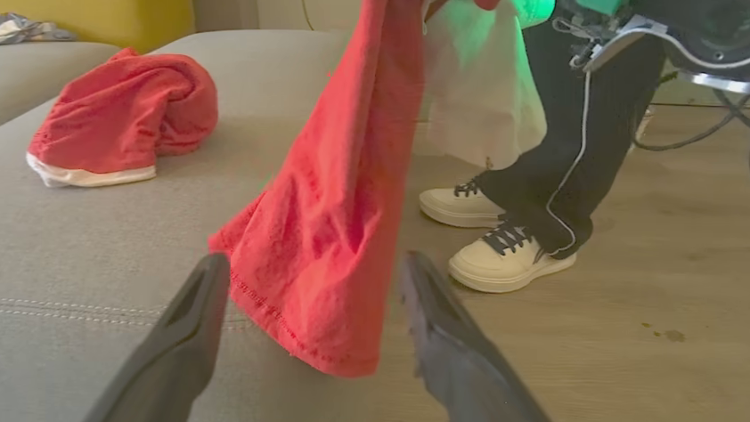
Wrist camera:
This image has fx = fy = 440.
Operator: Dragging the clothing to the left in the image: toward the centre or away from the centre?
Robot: toward the centre
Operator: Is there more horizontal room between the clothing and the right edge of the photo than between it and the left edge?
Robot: no
